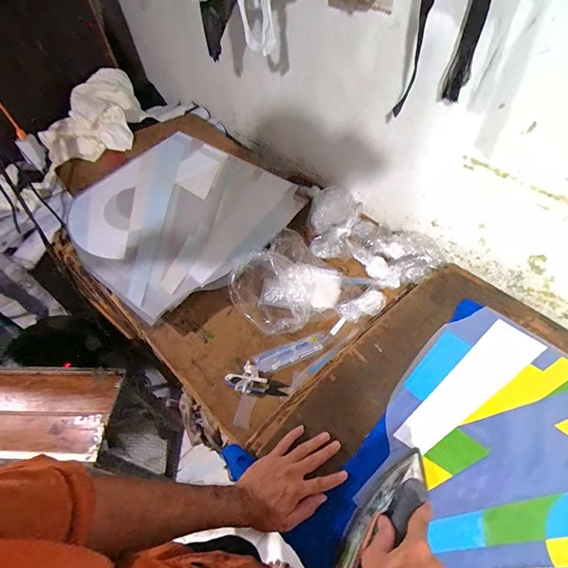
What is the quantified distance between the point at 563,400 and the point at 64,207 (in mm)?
1204

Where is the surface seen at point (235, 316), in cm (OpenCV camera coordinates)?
(-10.3, 7.0, 75.5)

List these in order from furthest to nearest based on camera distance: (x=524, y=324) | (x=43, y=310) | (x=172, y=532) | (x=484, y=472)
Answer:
1. (x=43, y=310)
2. (x=524, y=324)
3. (x=484, y=472)
4. (x=172, y=532)

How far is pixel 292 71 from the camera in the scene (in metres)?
0.842

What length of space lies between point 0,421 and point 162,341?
0.569 m

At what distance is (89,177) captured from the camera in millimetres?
1003

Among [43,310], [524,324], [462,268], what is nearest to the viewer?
[524,324]

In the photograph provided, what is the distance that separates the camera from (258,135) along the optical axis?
1.105 meters

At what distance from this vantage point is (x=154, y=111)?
4.154ft

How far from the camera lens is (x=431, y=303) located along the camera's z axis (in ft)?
2.397

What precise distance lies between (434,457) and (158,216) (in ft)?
2.472

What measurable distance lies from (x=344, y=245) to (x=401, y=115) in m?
0.294

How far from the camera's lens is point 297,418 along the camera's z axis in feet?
1.998

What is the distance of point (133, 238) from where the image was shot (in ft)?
2.707

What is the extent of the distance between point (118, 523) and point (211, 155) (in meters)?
0.889

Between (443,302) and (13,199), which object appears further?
(13,199)

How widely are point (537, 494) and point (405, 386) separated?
0.756ft

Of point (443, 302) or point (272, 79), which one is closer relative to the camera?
point (443, 302)

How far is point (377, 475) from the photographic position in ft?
1.807

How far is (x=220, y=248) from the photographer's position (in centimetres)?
81.1

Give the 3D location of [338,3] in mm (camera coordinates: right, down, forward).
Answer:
(96, -492, 625)

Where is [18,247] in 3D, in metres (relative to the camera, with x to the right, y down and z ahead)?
(-0.721, -0.098, 0.968)
